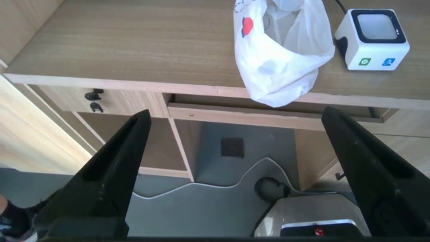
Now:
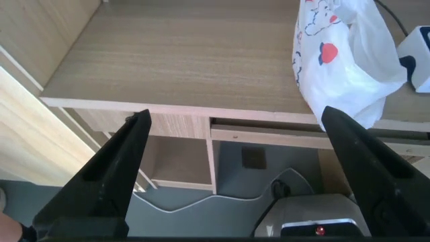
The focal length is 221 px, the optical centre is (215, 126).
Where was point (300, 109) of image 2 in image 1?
[238, 84]
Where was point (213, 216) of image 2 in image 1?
[190, 201]
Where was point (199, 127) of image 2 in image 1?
[156, 104]
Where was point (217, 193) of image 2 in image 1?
[195, 181]
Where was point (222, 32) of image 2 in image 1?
[180, 18]
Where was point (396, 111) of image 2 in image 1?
[327, 86]
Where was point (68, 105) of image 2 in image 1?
[32, 82]
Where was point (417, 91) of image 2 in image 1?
[349, 68]
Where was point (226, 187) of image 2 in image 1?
[203, 175]
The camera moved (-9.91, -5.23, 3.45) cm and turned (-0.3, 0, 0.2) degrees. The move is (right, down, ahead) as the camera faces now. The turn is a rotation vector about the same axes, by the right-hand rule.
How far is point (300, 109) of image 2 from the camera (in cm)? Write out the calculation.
Match in image 1: (238, 84)
Lens distortion: small
Corrected for the turn = (238, 84) rotated by (0.3, 0, -0.2) degrees = (238, 83)
Disparity in x = 238 - 300 = -62 px
Pixels from centre = 238 - 215 = 23 px
Depth = (focal length * move right - pixels from centre * move ahead) / disparity = (221 * (-9.91) - 23 * 3.45) / (-62) = (-2190.11 - 79.35) / (-62) = -2269.46 / (-62) = 36.6 cm
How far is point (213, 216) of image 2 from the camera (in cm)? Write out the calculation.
Match in image 1: (190, 201)
Lens distortion: small
Corrected for the turn = (190, 201) rotated by (0.3, 0, -0.2) degrees = (190, 200)
Disparity in x = 190 - 213 = -23 px
Pixels from centre = 190 - 215 = -25 px
Depth = (focal length * move right - pixels from centre * move ahead) / disparity = (221 * (-9.91) - (-25) * 3.45) / (-23) = (-2190.11 - (-86.25)) / (-23) = -2103.86 / (-23) = 91.5 cm
